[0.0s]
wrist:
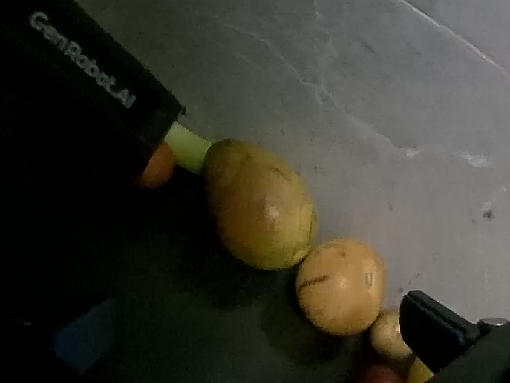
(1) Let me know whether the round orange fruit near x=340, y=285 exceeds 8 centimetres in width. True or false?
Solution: false
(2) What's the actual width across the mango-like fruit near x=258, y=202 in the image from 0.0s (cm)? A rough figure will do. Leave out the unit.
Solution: 4
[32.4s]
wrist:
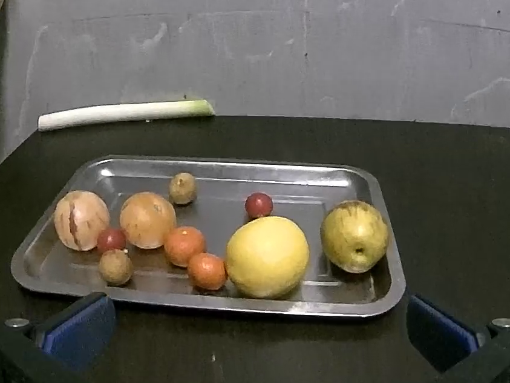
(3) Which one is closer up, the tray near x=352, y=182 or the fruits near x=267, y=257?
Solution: fruits
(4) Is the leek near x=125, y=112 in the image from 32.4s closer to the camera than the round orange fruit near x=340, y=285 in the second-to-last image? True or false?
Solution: false
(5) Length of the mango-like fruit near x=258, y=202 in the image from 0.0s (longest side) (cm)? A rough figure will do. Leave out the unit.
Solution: 7
